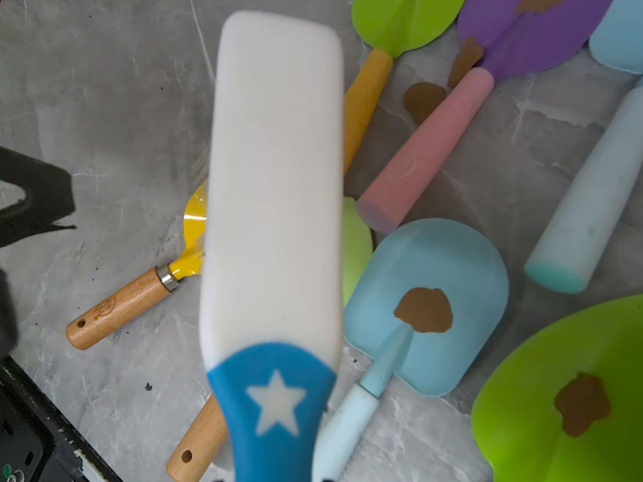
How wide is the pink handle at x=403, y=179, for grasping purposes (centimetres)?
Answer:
Roughly 2.2 centimetres
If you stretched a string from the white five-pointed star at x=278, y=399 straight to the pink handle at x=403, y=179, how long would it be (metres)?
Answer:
Roughly 0.161 metres
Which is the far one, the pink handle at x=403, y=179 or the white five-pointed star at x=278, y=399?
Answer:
The pink handle
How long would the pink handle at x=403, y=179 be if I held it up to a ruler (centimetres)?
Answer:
Roughly 10.5 centimetres
